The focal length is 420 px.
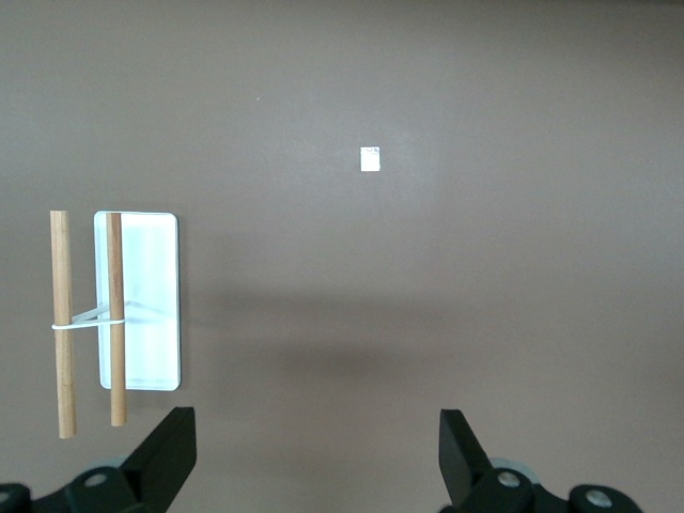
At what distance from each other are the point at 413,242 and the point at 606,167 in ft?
0.887

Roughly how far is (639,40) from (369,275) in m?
0.454

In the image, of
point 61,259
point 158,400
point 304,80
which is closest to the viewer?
point 61,259

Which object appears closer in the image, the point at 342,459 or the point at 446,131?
the point at 446,131

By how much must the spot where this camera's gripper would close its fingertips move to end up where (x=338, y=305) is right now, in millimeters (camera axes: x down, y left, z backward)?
(-3, -1, -392)

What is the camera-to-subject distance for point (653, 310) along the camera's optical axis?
1.827 feet

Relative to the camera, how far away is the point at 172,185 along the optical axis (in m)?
0.539

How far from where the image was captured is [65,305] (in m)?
0.422

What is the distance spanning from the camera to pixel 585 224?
0.545 meters

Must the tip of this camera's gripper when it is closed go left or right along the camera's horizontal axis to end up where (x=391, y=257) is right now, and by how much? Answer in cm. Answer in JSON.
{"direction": "right", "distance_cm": 7.1}

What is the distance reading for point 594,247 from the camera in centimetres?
54.8

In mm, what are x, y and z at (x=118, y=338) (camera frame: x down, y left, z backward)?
(84, 249, -450)

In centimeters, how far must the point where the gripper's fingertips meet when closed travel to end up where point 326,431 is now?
44.6

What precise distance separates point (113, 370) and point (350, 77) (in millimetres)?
445

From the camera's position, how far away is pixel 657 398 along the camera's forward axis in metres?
0.570

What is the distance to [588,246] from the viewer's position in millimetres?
547

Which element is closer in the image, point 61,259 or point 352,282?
point 61,259

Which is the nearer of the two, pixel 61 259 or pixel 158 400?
pixel 61 259

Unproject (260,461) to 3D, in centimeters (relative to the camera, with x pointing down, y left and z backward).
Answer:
(28.1, 12.0, -57.9)

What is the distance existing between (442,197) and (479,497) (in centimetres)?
47.4

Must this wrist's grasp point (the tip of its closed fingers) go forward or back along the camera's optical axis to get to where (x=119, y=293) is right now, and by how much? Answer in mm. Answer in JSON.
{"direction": "forward", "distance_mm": 287}

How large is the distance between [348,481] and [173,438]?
52.2cm

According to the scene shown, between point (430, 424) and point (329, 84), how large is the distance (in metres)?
0.475

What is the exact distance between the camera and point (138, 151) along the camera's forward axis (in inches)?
21.04

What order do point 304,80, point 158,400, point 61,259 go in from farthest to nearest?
point 158,400, point 304,80, point 61,259

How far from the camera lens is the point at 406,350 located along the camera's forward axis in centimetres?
56.2

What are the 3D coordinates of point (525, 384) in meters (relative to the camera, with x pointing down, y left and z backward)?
(0.170, -0.248, -0.567)
